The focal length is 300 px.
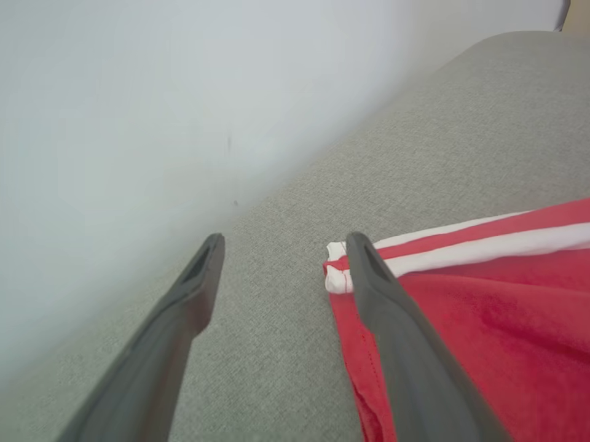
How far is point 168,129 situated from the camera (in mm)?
337

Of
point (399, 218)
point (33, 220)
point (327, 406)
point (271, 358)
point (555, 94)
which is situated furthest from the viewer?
point (555, 94)

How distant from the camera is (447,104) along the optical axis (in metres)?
0.383

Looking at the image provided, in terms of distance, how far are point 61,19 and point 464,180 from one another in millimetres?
373

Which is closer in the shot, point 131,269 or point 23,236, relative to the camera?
point 23,236

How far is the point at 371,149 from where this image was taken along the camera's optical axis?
338 millimetres

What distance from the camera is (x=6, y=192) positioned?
262mm

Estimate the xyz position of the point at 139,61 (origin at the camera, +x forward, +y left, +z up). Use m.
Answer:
(0.291, 0.153, 0.158)

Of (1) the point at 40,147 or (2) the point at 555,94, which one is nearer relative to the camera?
(1) the point at 40,147

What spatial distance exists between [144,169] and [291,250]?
21.0 cm

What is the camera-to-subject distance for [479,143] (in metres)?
0.309

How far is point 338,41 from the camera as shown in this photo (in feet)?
1.437

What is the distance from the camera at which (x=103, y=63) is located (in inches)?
10.71

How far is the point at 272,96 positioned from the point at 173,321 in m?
0.385

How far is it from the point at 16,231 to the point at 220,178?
23.1 centimetres

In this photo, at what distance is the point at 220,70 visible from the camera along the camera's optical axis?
347 mm

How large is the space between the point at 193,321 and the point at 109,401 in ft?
0.095

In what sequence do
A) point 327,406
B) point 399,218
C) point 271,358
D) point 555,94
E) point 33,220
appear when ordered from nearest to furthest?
point 327,406
point 271,358
point 399,218
point 33,220
point 555,94

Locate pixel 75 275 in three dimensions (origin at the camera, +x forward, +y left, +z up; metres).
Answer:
(0.337, 0.260, -0.064)

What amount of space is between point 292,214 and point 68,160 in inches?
9.03

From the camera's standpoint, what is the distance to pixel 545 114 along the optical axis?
1.084ft

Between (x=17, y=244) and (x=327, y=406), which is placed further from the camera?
(x=17, y=244)

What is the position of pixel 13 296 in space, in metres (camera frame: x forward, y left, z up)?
(0.302, 0.309, -0.082)
